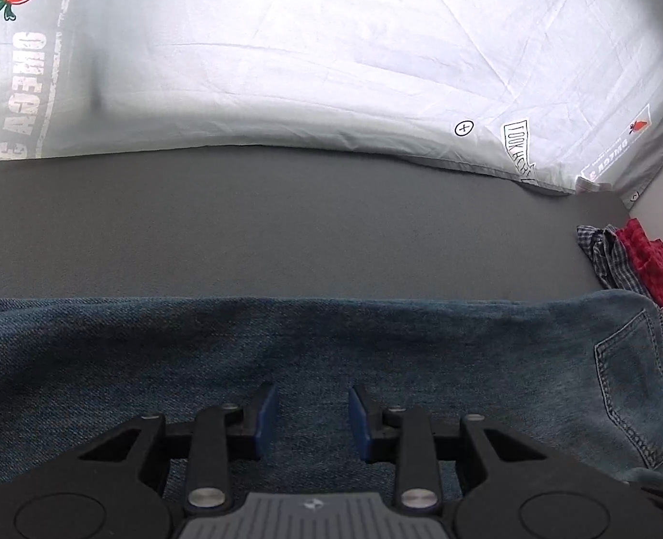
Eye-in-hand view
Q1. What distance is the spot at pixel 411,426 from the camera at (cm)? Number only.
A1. 9.0

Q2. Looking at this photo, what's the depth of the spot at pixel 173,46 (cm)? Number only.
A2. 22.1

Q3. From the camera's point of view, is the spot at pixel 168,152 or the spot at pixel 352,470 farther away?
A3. spot at pixel 168,152

